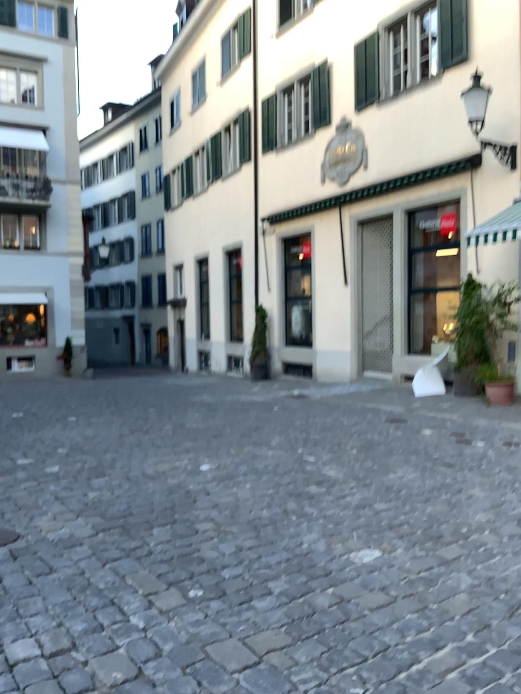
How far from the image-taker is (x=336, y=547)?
130 inches

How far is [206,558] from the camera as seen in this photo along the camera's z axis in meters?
3.14

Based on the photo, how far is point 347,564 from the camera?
308cm

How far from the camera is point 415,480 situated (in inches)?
181

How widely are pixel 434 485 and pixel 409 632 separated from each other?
215cm

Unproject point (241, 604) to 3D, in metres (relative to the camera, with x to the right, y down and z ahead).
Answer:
(-0.08, 1.20, 2.64)

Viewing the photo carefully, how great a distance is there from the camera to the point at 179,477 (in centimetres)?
472

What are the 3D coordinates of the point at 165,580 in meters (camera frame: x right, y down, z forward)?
(-0.46, 1.19, 2.88)

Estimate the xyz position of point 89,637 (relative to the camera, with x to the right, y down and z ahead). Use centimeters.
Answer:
(-68, 120, 236)

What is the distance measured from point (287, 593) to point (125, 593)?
0.76 metres

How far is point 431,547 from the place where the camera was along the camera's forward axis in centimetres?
330

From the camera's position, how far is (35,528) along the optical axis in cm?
357

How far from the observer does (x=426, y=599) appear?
271cm

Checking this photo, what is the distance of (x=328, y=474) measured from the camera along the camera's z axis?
4777mm
